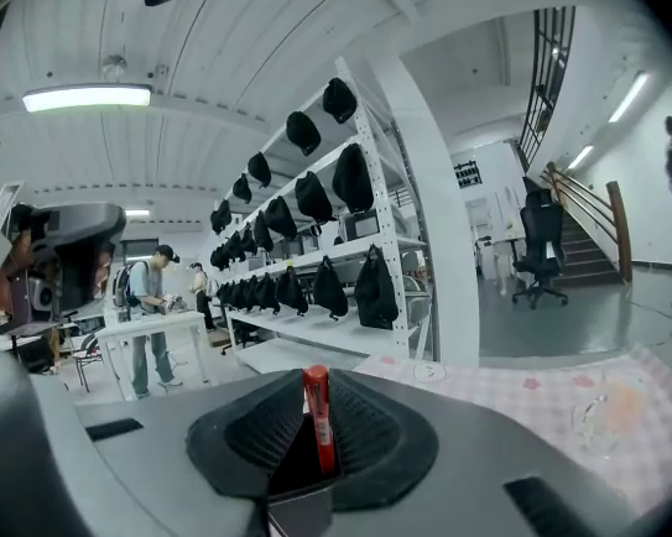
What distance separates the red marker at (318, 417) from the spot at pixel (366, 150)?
~79.9 cm
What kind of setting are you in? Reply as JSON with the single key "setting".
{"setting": "indoor workshop or warehouse"}
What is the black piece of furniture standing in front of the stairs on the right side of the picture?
An office chair
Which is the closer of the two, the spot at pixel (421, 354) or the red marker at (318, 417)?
the red marker at (318, 417)
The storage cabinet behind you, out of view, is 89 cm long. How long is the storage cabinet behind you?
The storage cabinet behind me is 89 cm long.
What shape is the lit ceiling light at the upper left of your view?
Long and rectangular
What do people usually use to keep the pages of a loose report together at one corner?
A staple or paper clip
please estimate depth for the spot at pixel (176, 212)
~342.2 cm
